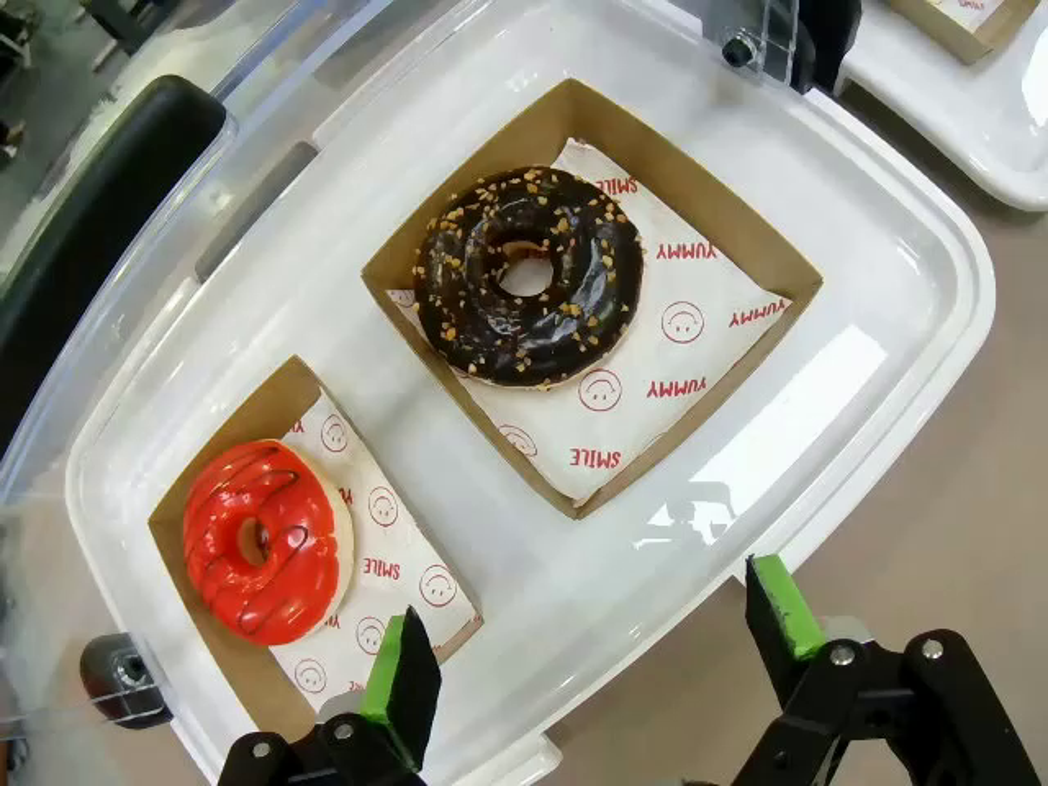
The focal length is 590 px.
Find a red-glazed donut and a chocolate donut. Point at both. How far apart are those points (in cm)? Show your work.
Red-glazed donut: at (259, 500), depth ~ 22.6 cm
Chocolate donut: at (536, 212), depth ~ 22.9 cm
Offset in the image plane ~ 16.2 cm
Depth offset = 22.9 - 22.6 = 0.3 cm
Total distance = sqrt(offset in the image plane**2 + depth offset**2) = sqrt(16.2**2 + 0.3**2) = 16.2 cm
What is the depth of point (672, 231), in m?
0.246
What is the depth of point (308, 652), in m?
0.231
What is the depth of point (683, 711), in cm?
21.7
